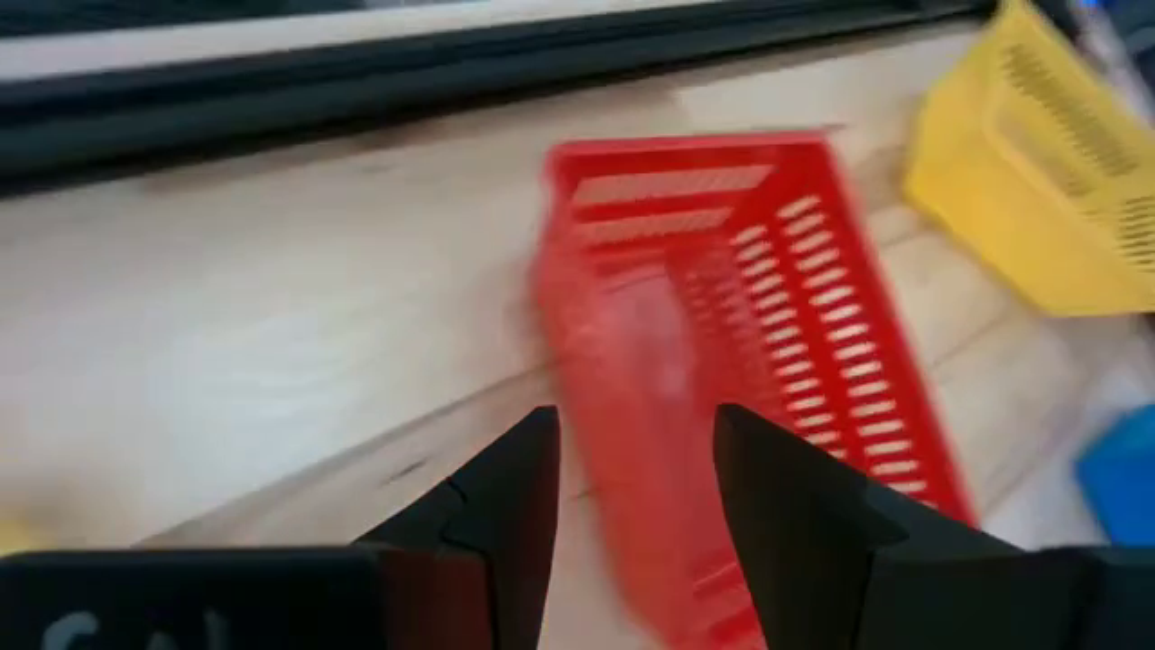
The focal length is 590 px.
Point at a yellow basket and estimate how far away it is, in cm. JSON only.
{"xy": [1065, 204], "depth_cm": 27.2}
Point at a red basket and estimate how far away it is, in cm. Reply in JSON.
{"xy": [711, 297], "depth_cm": 23.8}
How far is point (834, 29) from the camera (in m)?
0.314
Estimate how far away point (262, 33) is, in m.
0.183
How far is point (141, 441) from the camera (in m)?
0.149
